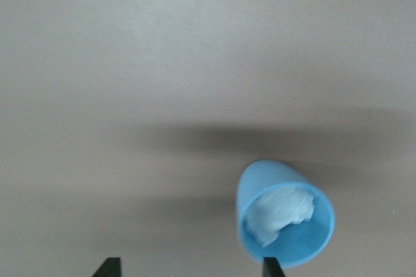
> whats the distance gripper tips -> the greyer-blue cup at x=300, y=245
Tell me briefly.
My estimate: 5.2 in.
